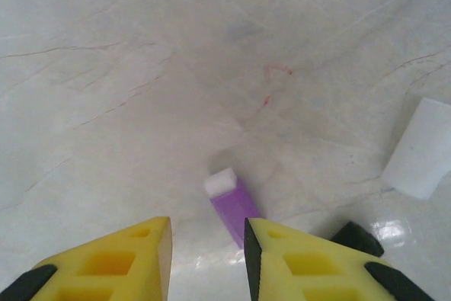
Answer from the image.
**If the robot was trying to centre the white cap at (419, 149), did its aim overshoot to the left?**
Yes.

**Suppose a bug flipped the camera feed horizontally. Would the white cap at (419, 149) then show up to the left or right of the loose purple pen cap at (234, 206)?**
Left.

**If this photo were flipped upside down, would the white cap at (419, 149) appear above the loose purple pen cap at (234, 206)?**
No.

